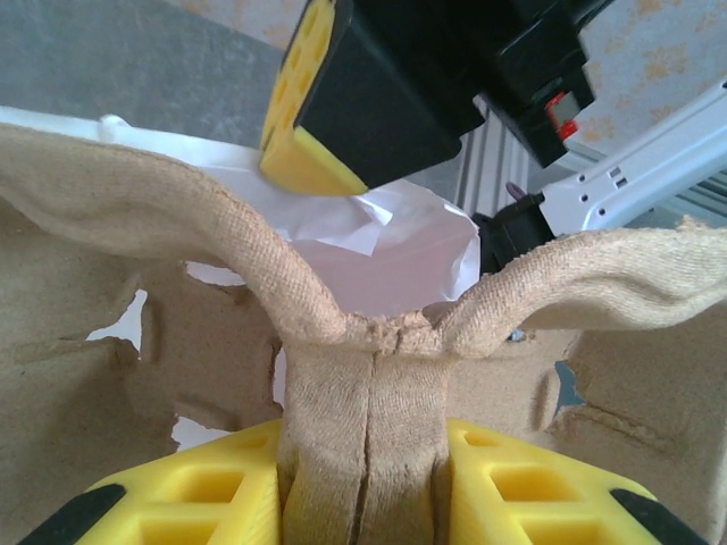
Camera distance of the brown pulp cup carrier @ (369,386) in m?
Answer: about 0.067 m
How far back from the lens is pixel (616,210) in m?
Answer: about 0.358 m
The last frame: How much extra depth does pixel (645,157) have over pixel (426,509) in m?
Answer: about 0.275 m
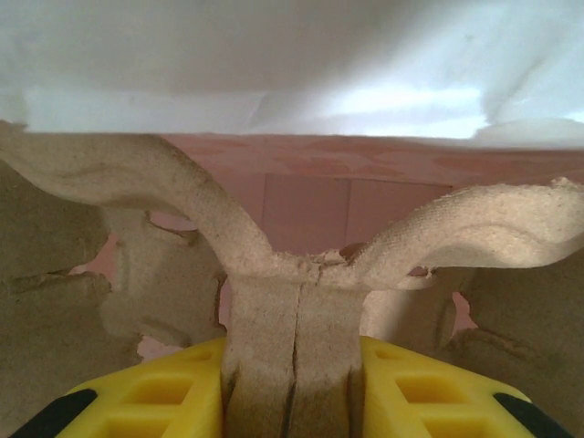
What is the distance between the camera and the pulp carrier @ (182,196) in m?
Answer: about 0.064 m
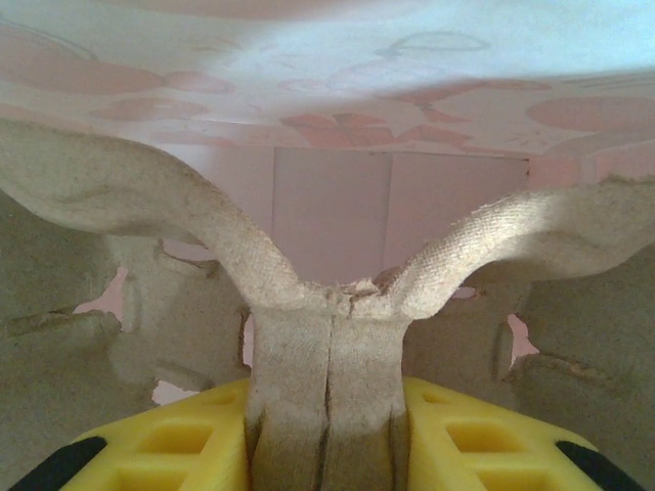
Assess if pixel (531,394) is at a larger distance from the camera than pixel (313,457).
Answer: yes
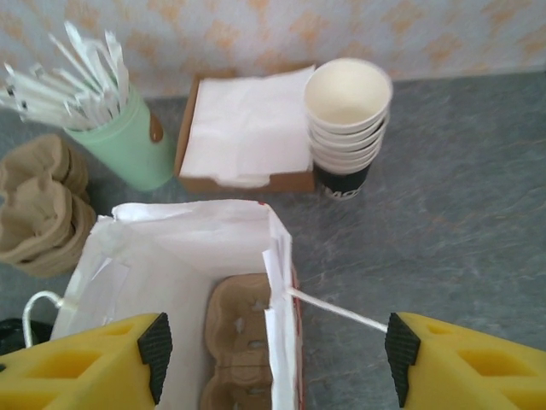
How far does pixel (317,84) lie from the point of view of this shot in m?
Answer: about 0.350 m
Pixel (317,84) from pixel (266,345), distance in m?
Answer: about 0.312 m
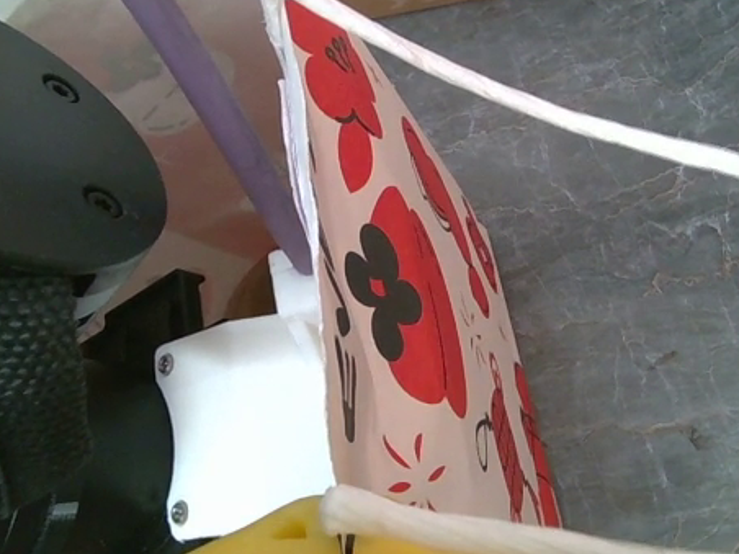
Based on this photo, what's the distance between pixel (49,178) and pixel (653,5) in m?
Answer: about 0.361 m
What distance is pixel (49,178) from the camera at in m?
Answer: about 0.089 m
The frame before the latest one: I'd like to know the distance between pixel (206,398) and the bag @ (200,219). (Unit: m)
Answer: about 0.230 m
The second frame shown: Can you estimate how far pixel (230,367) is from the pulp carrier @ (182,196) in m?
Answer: about 0.034 m
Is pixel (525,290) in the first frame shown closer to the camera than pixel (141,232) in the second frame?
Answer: yes
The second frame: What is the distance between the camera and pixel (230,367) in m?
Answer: about 0.069 m
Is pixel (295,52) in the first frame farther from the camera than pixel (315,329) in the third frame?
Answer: yes
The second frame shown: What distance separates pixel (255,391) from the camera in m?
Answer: about 0.066 m
